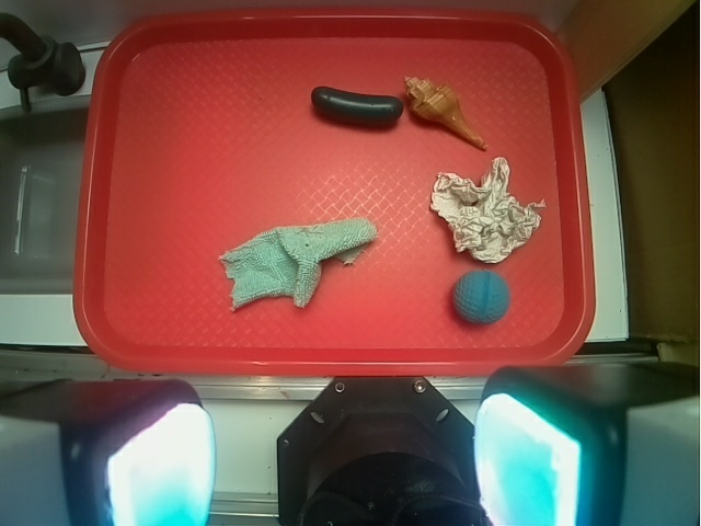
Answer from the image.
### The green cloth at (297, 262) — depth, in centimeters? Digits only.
27

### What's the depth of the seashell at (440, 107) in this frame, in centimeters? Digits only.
27

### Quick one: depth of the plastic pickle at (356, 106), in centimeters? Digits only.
28

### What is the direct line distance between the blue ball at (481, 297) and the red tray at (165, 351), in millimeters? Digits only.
240

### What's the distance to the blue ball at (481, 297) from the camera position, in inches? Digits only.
10

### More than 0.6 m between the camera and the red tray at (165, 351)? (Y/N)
N.

